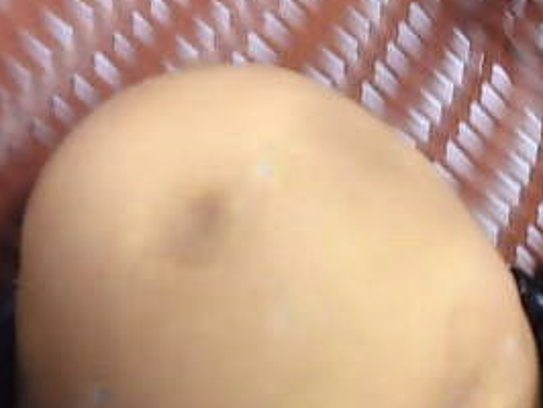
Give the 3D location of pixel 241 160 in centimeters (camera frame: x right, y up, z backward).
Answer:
(-0.3, 0.5, -9.6)

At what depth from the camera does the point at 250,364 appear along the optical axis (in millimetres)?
88

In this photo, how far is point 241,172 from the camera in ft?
0.310

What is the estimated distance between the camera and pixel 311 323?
90mm

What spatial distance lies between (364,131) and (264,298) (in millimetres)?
28

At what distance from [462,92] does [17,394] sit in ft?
0.400

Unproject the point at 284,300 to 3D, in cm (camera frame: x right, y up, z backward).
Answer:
(0.1, -0.9, -9.0)

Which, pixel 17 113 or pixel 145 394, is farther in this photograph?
pixel 17 113

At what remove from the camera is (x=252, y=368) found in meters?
0.088

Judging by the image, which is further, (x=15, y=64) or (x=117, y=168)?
(x=15, y=64)

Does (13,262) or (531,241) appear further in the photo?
(531,241)

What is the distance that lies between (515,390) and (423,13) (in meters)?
0.114

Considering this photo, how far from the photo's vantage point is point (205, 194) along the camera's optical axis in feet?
0.307

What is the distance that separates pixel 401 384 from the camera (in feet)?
0.302

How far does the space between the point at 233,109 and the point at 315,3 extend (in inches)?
3.79

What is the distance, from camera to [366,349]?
0.091 metres

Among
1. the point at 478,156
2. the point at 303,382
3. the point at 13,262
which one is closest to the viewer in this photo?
the point at 303,382

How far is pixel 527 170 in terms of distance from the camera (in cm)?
20.3

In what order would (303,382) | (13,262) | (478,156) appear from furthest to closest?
(478,156) > (13,262) > (303,382)

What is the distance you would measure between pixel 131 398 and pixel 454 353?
0.106ft

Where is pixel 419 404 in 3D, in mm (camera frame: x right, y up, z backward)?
(14, -20, -93)

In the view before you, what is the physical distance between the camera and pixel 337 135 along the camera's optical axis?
0.340 feet
